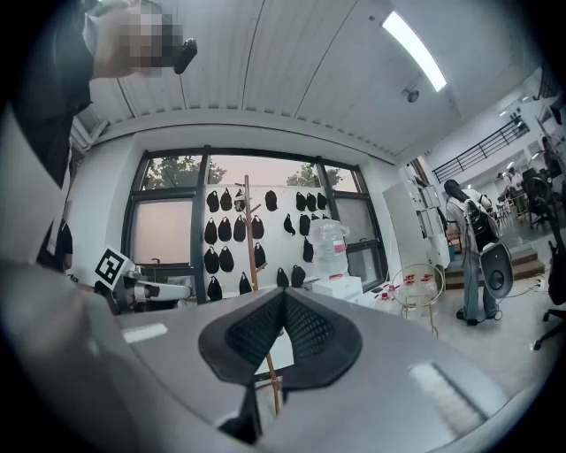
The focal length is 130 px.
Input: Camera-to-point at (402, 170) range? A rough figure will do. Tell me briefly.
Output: 274 centimetres or so.
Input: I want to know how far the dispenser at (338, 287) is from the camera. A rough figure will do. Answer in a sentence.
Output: Its depth is about 86 centimetres.
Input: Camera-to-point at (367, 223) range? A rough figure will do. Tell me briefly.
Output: 204 centimetres, roughly.
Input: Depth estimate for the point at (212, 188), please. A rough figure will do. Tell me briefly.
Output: Approximately 144 centimetres.
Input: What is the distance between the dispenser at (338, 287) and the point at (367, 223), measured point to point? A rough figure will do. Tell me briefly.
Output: Somewhere around 163 centimetres.
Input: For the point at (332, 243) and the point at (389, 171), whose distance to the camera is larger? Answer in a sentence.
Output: It would be the point at (389, 171).
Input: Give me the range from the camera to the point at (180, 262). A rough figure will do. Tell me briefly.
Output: Around 113 centimetres.
